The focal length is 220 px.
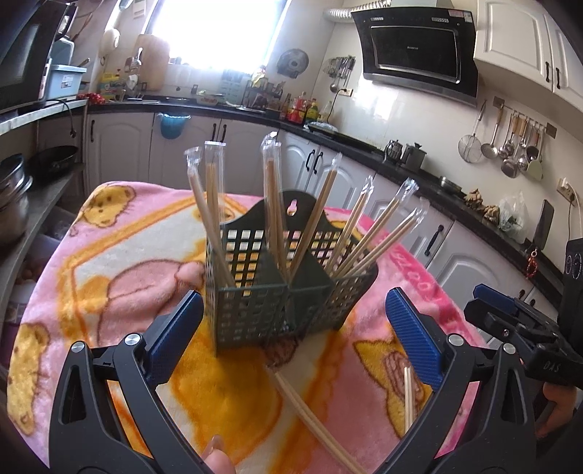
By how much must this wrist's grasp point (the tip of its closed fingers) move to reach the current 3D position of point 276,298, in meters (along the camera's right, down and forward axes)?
(-0.013, 0.024, 0.064)

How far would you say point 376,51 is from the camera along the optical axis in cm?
111.1

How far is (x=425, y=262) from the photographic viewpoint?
0.718 meters

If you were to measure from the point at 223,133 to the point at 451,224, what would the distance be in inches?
50.19

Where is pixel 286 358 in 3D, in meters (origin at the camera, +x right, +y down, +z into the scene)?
(-0.005, 0.145, 0.230)

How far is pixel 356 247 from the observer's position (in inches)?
10.12

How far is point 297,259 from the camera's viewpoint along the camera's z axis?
0.836 ft

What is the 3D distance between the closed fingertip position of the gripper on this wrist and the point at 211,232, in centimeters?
7.9

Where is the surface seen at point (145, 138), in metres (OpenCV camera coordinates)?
(-0.815, -0.524, 0.981)

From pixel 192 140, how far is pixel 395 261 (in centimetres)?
121.7

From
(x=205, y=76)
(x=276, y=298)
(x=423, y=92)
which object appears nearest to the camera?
(x=276, y=298)

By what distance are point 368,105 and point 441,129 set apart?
2.050 feet

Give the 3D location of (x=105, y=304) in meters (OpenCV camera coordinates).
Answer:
(-0.226, 0.088, 0.193)

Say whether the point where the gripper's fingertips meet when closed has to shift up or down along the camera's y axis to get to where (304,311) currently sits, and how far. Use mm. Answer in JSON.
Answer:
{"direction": "down", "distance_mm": 48}

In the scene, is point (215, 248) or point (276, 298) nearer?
point (215, 248)

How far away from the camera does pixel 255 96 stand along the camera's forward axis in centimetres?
158.8

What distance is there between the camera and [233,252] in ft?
0.758

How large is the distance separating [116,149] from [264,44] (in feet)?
4.971

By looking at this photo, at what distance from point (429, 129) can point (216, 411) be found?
1.543 metres

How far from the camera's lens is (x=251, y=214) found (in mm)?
219

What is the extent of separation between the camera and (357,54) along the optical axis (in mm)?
1423

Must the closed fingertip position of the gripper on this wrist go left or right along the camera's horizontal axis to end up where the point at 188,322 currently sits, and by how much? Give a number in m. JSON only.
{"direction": "left", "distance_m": 0.047}

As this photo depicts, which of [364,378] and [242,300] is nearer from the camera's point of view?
[242,300]

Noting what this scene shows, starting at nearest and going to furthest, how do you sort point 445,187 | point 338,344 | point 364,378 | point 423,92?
point 364,378 → point 338,344 → point 445,187 → point 423,92

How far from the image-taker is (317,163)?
116.2 cm

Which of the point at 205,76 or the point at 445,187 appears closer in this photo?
the point at 445,187

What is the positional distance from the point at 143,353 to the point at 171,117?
1.201m
